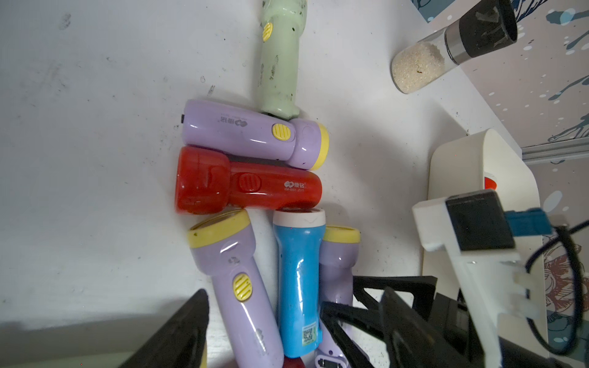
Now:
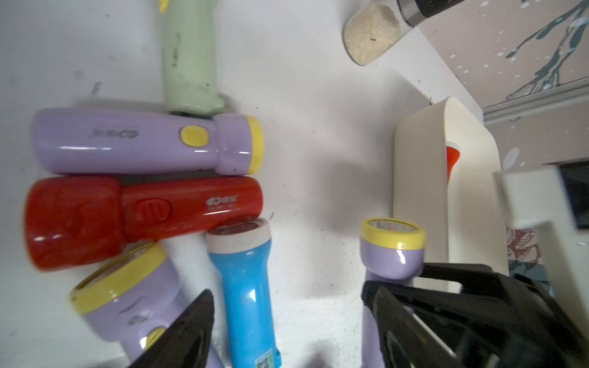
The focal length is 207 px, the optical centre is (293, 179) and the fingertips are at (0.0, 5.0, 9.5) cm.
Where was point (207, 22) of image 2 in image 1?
[296, 49]
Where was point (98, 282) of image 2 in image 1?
[208, 226]
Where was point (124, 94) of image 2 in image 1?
[228, 96]
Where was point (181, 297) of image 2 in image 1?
[253, 260]
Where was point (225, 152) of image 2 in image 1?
[299, 148]
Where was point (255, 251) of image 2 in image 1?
[311, 231]
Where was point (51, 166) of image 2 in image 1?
[191, 139]
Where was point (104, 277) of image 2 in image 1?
[211, 224]
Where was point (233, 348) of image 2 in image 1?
[285, 313]
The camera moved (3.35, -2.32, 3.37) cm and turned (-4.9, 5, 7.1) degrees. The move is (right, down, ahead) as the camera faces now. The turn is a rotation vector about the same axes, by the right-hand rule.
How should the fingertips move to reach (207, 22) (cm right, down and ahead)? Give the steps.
In image 1: (296, 49)
Lens distortion: small
Without the rotation = (296, 49) rotated by (4.9, -5, -7.1) degrees = (259, 24)
Parallax in x = 259 - 207 = 52 px
Pixels from centre = 259 - 293 = -34 px
Depth = (focal length · move right - pixels from centre · move ahead) / parallax = (207 · 3.35 - (-34) · 3.37) / 52 = (693.45 - (-114.58)) / 52 = 808.03 / 52 = 15.5 cm
Right of the camera ≈ -6.4 cm
Down from the camera ≈ -11.1 cm
Offset = (right, down, depth) - fingertips = (-6.4, -11.1, 15.5) - (0.0, 5.0, 9.5) = (-6.4, -16.1, 6.0) cm
Would the fingertips close on that exact spot? no
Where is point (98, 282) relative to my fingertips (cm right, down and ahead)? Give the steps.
In image 1: (208, 226)
Lens distortion: small
Without the rotation = (208, 226) rotated by (4.9, -5, -7.1) degrees = (193, 221)
Parallax in x = 193 - 98 = 95 px
Pixels from centre = 193 - 293 = -100 px
Depth = (focal length · move right - pixels from centre · move ahead) / parallax = (207 · 3.35 - (-100) · 3.37) / 95 = (693.45 - (-337)) / 95 = 1030.45 / 95 = 10.8 cm
Right of the camera ≈ -10.2 cm
Down from the camera ≈ 5.0 cm
Offset = (right, down, depth) - fingertips = (-10.2, 5.0, 10.8) - (0.0, 5.0, 9.5) = (-10.2, 0.0, 1.3) cm
Would the fingertips close on that exact spot? no
